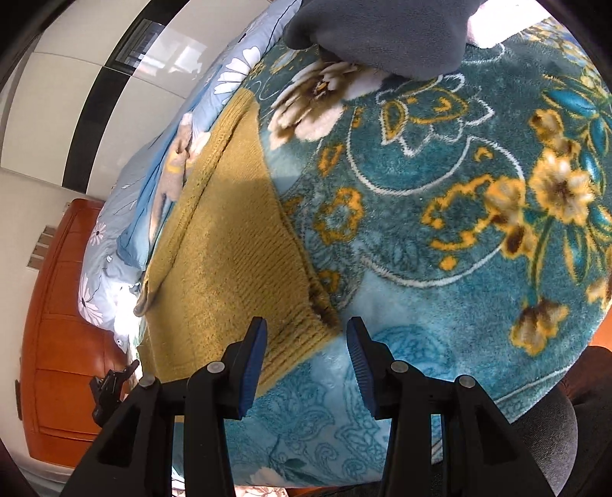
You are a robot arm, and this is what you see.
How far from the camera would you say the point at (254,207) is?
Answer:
approximately 0.212 meters
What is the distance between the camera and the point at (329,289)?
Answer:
approximately 0.142 meters
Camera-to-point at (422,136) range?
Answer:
approximately 0.112 meters
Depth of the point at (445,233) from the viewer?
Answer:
approximately 0.099 meters
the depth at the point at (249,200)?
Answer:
approximately 0.222 meters
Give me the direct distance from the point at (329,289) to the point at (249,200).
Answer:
approximately 0.131 meters
